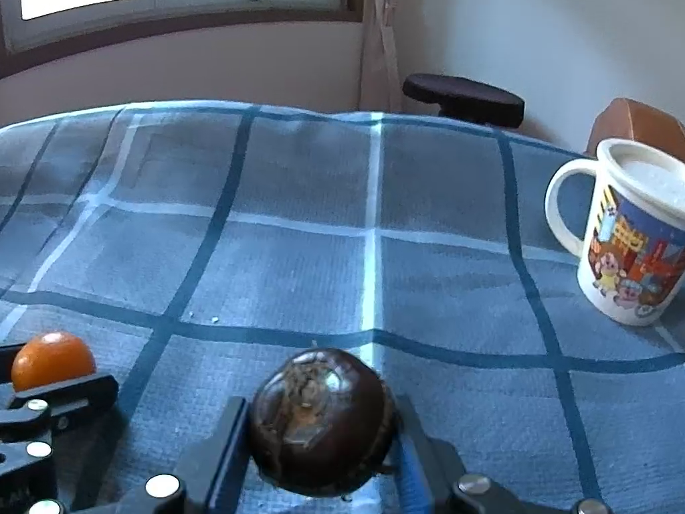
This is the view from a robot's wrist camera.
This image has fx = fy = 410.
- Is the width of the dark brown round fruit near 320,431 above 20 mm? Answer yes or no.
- Yes.
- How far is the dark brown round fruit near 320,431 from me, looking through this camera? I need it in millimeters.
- 97 mm.
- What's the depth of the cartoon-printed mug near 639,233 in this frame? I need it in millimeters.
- Approximately 172 mm.
